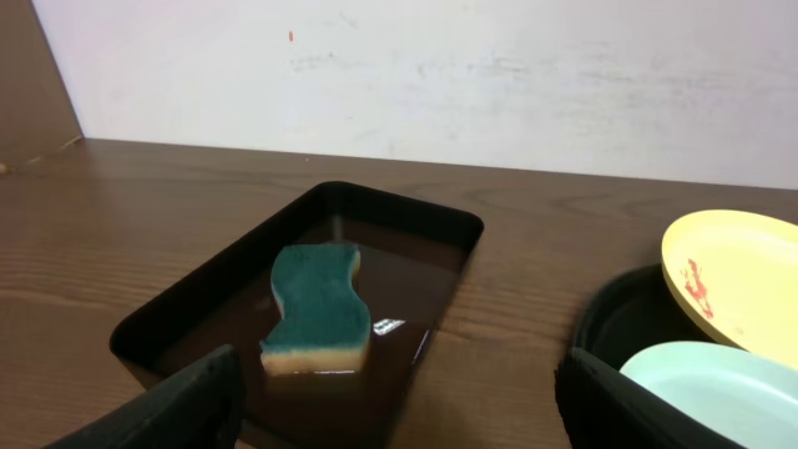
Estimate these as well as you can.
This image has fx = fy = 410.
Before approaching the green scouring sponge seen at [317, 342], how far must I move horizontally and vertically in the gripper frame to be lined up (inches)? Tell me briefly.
Move the gripper 2.2 inches left and 4.7 inches down.

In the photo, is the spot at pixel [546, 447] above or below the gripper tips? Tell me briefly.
The spot at pixel [546, 447] appears below the gripper tips in the photo.

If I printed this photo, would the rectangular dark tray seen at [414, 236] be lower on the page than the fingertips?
No.

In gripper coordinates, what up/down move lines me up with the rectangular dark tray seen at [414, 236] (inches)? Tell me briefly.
Go 5.1 inches down.

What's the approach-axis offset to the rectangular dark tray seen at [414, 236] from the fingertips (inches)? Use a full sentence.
Measured along the approach axis, the fingertips are short of the rectangular dark tray seen at [414, 236] by 12.3 inches.

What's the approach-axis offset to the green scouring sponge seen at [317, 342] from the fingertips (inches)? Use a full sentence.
Measured along the approach axis, the fingertips are short of the green scouring sponge by 5.5 inches.

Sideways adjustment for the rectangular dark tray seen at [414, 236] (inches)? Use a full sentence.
Compared with the fingertips, the rectangular dark tray seen at [414, 236] sits off to the side by 0.5 inches right.

